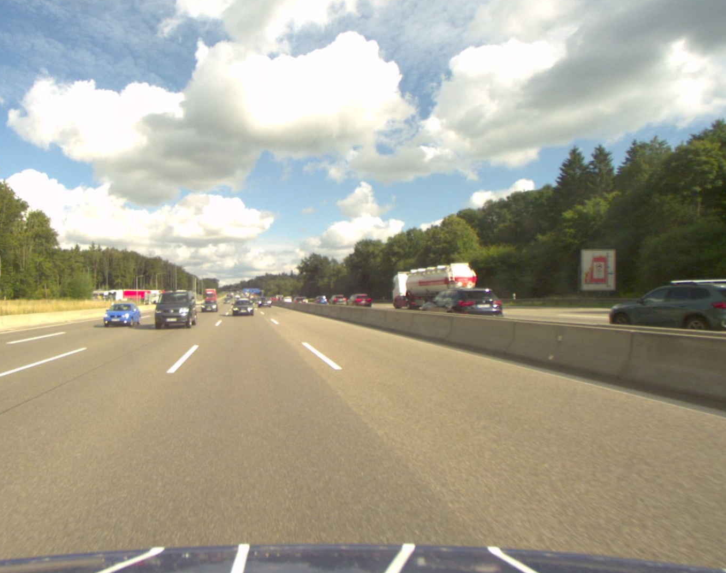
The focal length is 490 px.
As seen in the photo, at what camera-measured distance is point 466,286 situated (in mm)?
41156

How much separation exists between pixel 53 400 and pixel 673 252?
162 ft

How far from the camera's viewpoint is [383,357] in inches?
502

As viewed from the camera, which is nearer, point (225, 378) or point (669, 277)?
point (225, 378)

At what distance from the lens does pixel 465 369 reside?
11023 millimetres

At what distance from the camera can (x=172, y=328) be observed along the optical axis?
24562 mm

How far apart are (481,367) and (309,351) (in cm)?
472

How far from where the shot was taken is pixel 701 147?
190 ft

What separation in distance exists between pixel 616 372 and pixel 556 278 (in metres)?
74.5

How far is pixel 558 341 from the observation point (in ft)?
36.5

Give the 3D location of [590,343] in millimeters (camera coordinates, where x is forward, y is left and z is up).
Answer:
(10204, -3923, -1082)

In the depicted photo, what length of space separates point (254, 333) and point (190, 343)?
3.97 metres

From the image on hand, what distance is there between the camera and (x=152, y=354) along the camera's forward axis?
1356cm

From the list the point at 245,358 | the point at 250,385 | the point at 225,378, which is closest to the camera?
the point at 250,385

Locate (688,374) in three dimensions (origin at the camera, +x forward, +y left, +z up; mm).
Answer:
(8231, -4379, -1278)

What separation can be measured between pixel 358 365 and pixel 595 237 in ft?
235

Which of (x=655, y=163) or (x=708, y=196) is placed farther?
(x=655, y=163)

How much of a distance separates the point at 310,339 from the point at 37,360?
9.20 metres

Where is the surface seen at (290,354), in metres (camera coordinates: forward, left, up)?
(13.41, 2.14, -1.91)

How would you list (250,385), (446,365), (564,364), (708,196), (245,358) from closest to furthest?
(250,385) < (564,364) < (446,365) < (245,358) < (708,196)

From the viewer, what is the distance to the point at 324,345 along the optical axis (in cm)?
1578

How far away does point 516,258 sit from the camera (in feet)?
242

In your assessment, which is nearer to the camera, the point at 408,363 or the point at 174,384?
the point at 174,384
